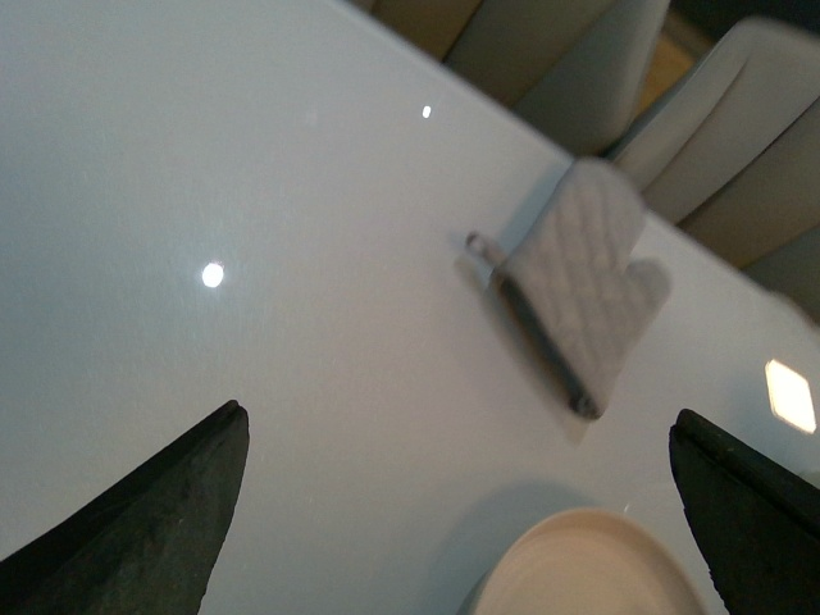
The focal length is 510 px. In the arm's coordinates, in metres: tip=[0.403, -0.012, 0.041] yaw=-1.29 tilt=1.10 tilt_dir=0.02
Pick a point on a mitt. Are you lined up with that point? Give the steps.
Mitt: at (575, 290)
Where the gripper would land if it went straight down: (228, 531)
Gap right in the image ≈ 0.235 m
Gap up in the image ≈ 0.198 m
Image right, in the arm's axes = (cos(yaw), sin(yaw)) = (cos(-1.29), sin(-1.29)) = (0.277, -0.961)
Image up, in the arm's axes = (-sin(yaw), cos(yaw)) = (0.961, 0.277)
Move = gap right * image right + gap up * image up = 0.235 * (0.277, -0.961) + 0.198 * (0.961, 0.277) = (0.255, -0.171) m
New position = tip + move = (0.403, -0.012) + (0.255, -0.171) = (0.658, -0.183) m
Distance to move = sqrt(0.255^2 + (-0.171)^2) = 0.307 m
Lined up (within 0.02 m)? 0.307 >= 0.02, so no
